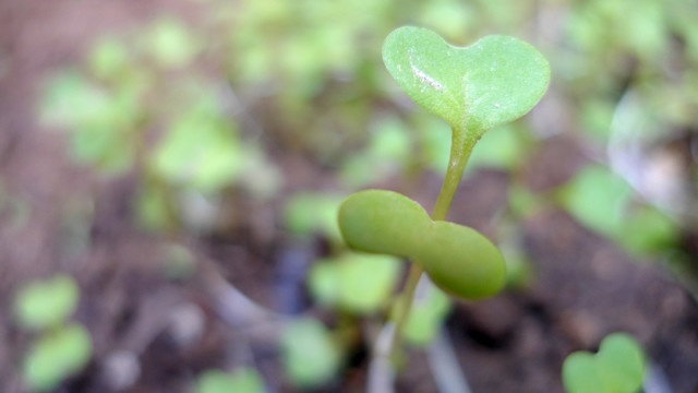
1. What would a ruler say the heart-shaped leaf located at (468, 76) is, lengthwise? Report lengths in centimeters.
1.7 cm, roughly.
